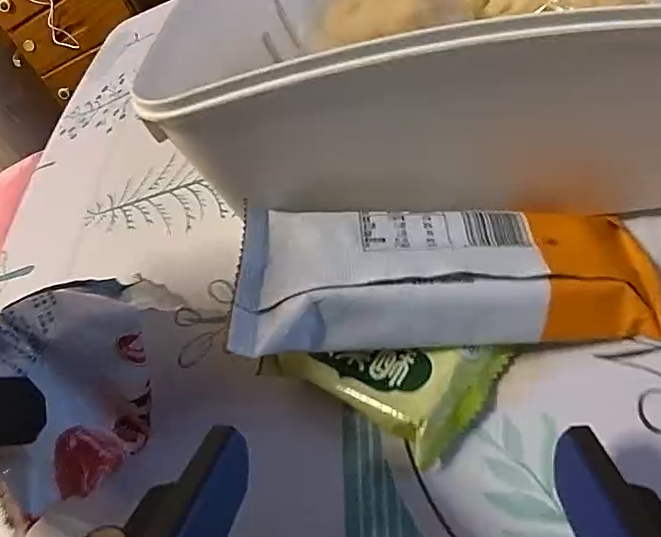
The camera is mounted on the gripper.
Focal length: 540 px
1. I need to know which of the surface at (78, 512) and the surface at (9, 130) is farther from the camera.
surface at (9, 130)
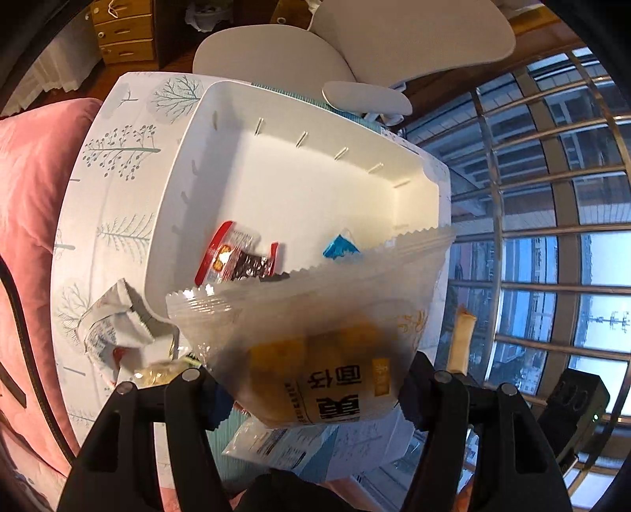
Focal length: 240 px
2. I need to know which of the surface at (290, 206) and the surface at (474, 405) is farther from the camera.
surface at (290, 206)
